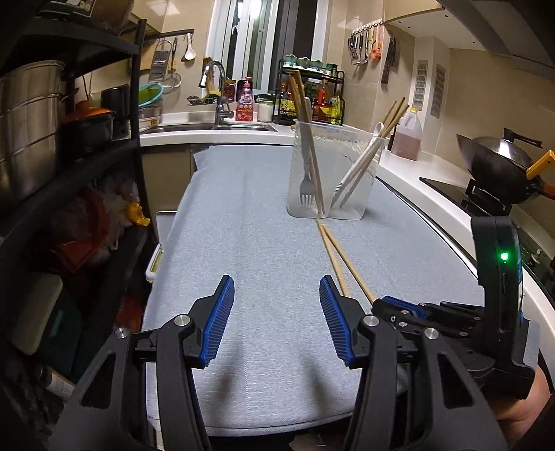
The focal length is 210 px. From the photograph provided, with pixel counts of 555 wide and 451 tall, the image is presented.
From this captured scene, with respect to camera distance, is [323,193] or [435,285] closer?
[435,285]

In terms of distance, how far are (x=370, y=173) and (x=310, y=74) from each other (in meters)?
1.055

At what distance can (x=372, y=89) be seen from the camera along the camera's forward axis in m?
0.831

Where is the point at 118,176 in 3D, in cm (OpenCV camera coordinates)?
(-65.2, -20.2, 67.5)

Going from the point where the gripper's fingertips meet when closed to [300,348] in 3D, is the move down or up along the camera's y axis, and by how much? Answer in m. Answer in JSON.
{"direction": "down", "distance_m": 0.071}

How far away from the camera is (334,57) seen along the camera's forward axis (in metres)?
1.049

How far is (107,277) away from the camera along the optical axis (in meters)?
0.520

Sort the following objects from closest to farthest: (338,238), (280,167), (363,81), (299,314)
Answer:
1. (299,314)
2. (338,238)
3. (280,167)
4. (363,81)

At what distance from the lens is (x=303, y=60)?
95.2 centimetres

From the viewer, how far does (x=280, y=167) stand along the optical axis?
561mm

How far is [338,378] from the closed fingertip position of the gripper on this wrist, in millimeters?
103

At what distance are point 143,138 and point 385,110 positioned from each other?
3.616 feet

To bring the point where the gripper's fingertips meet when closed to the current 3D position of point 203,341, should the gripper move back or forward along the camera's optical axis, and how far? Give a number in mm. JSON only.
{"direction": "back", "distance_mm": 62}

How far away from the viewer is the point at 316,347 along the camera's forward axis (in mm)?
163

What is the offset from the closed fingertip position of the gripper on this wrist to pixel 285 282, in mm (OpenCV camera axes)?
(9, 28, 97)

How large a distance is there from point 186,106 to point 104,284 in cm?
109.9

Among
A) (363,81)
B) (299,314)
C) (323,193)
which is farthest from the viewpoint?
(363,81)

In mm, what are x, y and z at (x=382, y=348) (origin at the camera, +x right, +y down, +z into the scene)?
(37, 43, 60)

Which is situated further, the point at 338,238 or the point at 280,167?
the point at 280,167

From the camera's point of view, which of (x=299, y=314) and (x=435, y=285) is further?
(x=435, y=285)

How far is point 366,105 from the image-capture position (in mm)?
904

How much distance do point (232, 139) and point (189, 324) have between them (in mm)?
771

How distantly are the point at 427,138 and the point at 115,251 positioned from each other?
4.854 feet

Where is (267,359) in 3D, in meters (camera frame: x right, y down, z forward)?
(-0.009, 0.109, 0.150)

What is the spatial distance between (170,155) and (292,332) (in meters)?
0.792

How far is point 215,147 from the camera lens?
2.342 feet

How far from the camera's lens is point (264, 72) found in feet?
3.740
